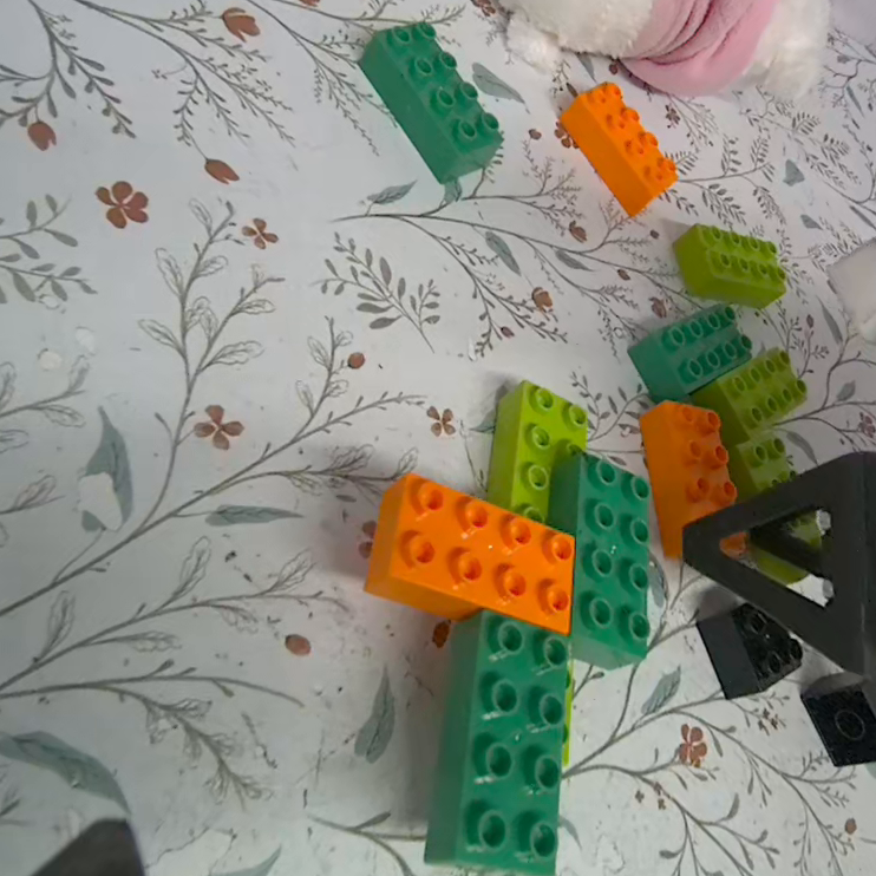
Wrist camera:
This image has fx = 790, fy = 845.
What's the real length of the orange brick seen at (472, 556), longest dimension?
Around 7 centimetres
